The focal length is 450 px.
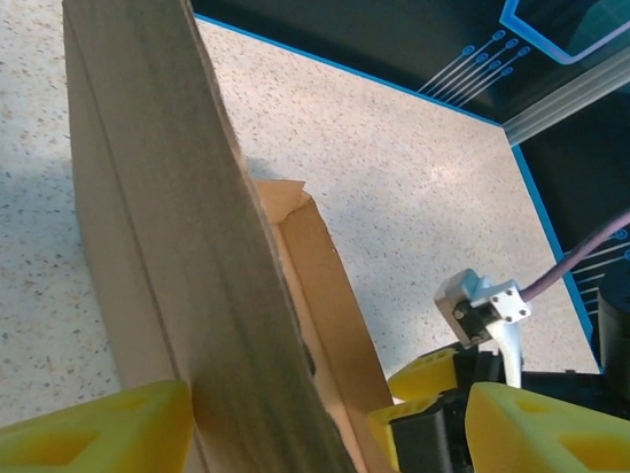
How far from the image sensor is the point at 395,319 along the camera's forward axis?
449 millimetres

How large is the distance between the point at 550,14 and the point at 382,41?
235mm

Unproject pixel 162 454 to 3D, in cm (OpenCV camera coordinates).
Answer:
(-2.7, 3.9, 7.9)

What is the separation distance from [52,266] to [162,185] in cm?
22.4

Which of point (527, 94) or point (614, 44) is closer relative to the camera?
point (614, 44)

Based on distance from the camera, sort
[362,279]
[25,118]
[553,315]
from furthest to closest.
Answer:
1. [553,315]
2. [362,279]
3. [25,118]

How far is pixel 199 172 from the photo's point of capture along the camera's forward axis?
81 millimetres

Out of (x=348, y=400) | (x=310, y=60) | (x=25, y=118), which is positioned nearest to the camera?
(x=25, y=118)

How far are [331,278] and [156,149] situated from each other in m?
0.28

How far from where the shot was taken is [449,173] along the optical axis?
24.88 inches

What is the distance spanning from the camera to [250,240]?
0.07 metres

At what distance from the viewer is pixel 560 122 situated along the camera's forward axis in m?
0.80

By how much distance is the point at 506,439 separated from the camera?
0.07 meters

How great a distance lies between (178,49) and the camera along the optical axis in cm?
8.0

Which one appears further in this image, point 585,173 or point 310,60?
point 585,173

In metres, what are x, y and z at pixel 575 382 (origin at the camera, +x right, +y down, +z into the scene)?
(0.160, 0.090, 0.269)

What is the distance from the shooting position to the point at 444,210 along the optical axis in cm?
58.7

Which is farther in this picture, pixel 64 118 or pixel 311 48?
pixel 311 48

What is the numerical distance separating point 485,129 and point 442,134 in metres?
0.16

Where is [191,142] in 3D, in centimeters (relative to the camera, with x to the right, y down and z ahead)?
(-2.3, -1.7, 8.2)

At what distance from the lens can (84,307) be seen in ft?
0.92

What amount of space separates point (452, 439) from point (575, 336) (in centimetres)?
51.9

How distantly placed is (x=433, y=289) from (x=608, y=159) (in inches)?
18.71
